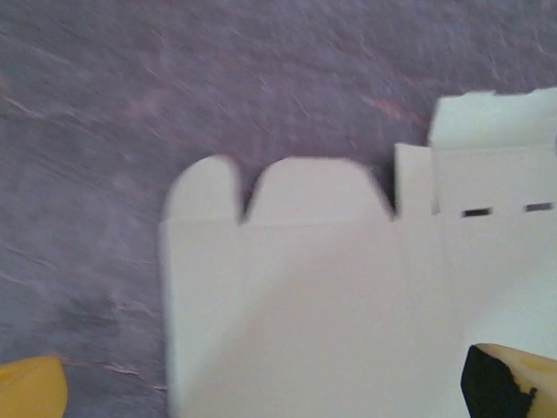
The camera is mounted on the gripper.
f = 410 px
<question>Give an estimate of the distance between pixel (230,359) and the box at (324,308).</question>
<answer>Approximately 6.0 centimetres</answer>
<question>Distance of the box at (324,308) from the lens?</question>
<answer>Approximately 22.5 centimetres</answer>
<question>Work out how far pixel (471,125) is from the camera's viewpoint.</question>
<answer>Approximately 28.8 centimetres</answer>
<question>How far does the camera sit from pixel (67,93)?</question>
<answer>Approximately 19.4 centimetres</answer>
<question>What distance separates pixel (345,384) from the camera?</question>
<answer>Approximately 21.9 centimetres</answer>
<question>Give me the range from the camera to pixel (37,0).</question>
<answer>Approximately 19.9 centimetres</answer>
